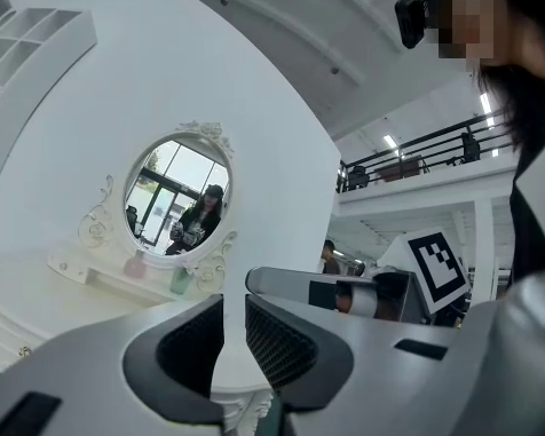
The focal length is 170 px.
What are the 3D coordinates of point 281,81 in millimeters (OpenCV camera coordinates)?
(95, -957, 1029)

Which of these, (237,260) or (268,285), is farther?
(237,260)

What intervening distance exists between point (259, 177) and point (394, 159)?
3198 millimetres

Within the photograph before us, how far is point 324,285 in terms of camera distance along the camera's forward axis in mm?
120

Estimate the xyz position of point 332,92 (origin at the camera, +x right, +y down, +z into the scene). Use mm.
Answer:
(1665, -3186, 3810)

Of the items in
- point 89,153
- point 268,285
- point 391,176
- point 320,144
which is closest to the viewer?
point 268,285

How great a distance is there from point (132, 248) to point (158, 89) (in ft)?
2.464

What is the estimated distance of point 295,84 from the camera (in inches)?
148.22

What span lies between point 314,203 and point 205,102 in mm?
830

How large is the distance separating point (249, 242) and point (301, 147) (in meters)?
0.673

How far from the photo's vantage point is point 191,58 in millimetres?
673

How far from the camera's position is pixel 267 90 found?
36.94 inches

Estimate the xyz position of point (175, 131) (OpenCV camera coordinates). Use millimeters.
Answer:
(-415, -386, 625)

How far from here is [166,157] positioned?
0.638 m

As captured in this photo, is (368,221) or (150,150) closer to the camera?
(150,150)

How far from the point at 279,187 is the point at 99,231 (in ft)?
2.823

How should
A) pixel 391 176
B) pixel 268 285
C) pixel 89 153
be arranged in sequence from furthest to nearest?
pixel 391 176 > pixel 89 153 > pixel 268 285

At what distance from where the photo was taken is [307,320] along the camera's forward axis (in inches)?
3.07

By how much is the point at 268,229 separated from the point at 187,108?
28.17 inches

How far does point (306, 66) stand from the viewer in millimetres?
3431

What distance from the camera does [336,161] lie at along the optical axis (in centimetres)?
123.4

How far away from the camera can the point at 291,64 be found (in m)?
3.417
